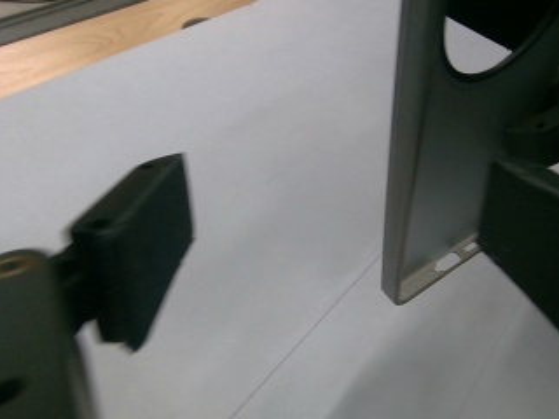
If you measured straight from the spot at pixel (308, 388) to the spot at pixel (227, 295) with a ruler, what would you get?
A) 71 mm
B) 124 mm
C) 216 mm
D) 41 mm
A
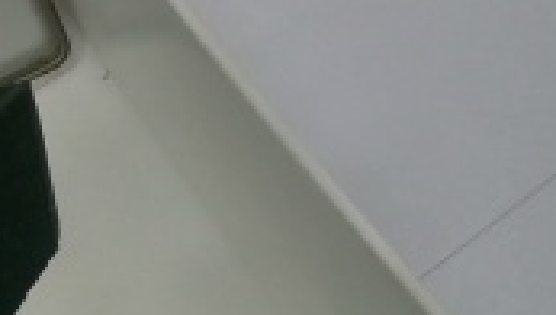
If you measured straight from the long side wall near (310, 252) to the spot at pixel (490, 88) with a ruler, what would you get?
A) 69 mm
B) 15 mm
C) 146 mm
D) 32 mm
C
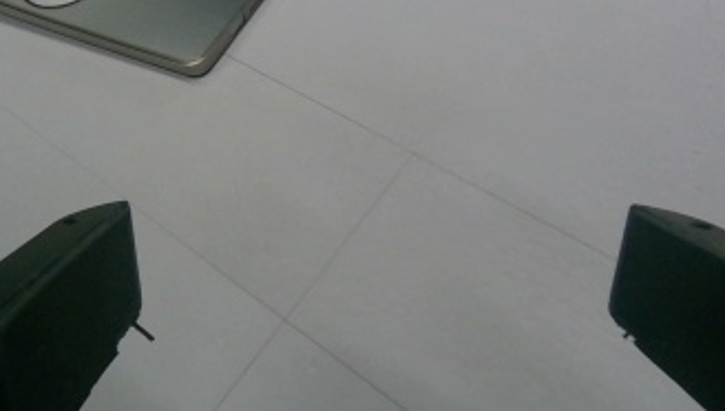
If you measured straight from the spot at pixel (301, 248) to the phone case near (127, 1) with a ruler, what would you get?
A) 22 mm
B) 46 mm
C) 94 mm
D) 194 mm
D
